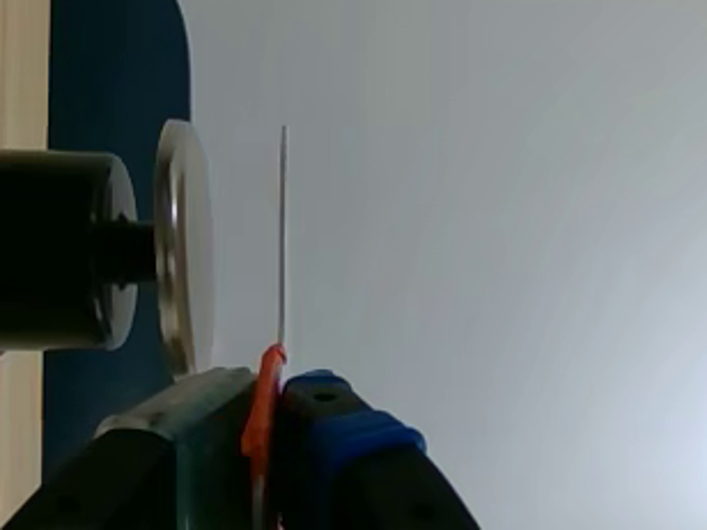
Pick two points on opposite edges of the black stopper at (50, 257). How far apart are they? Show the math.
Actual size ≈ 3.5 cm
Edges: (42, 152), (57, 346)
Apparent size = √((57 − 42)² + (346 − 152)²) = 195 px
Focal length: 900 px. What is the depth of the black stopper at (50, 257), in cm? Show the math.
Distance from the camera = focal length × actual size / apparent size = 900 × 3.5 / 195 = 16.2 cm
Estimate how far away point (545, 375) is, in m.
1.656
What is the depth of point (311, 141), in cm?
125.5
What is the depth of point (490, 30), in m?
1.128
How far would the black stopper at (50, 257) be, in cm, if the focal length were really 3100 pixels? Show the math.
Distance from the camera = focal length × actual size / apparent size = 3100 × 3.5 / 195 = 55.6 cm
